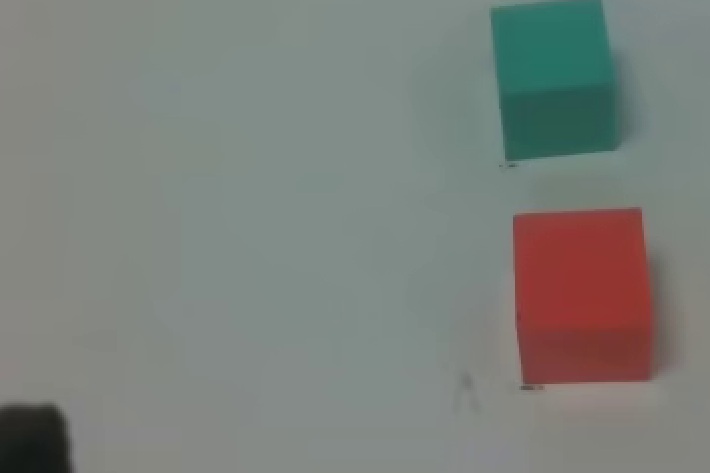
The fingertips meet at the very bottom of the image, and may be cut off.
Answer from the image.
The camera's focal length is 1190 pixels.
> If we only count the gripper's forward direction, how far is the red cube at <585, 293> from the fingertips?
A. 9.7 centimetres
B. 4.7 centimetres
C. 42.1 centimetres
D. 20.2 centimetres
D. 20.2 centimetres
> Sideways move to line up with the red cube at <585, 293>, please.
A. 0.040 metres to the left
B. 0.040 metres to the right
B. 0.040 metres to the right
